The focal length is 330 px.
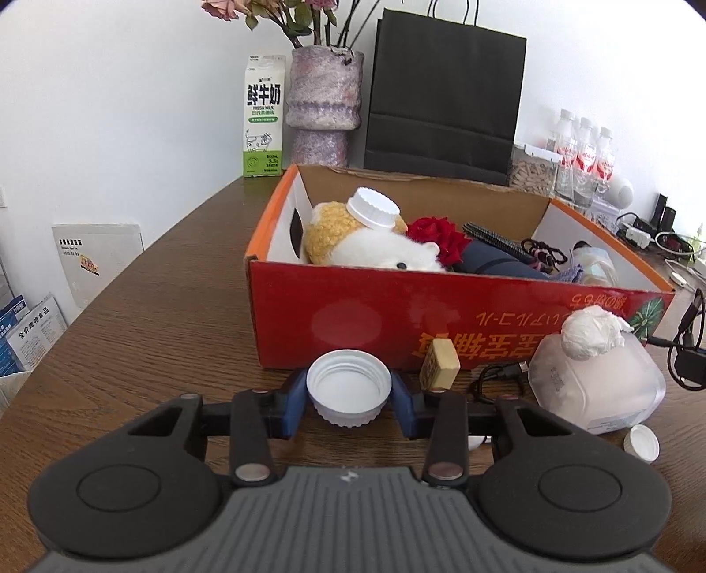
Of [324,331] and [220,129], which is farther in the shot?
[220,129]

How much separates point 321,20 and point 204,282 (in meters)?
0.45

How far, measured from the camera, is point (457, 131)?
48.6 cm

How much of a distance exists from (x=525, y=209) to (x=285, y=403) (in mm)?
390

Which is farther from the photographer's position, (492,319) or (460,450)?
(492,319)

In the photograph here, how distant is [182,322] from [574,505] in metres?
0.24

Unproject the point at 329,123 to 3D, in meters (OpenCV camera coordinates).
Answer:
(-0.034, -0.281, 0.486)

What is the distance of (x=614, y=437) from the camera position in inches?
5.79

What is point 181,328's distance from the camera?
0.21 metres

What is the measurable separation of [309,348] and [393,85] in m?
0.47

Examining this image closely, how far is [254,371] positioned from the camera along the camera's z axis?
0.609 ft

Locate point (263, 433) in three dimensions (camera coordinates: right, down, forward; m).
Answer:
(-0.022, 0.035, 0.075)

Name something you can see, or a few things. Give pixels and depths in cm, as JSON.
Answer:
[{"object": "red box", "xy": [353, 318], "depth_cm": 16.3}, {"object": "large white cap", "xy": [349, 386], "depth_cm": 14.6}]

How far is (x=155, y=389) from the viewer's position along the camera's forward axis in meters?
0.16

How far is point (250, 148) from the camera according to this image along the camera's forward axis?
534 millimetres

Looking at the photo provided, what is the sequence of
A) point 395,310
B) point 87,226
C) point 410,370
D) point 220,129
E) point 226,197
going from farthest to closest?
point 87,226 → point 220,129 → point 226,197 → point 410,370 → point 395,310

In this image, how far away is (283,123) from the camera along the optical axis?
535 mm

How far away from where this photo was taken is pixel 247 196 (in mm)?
465
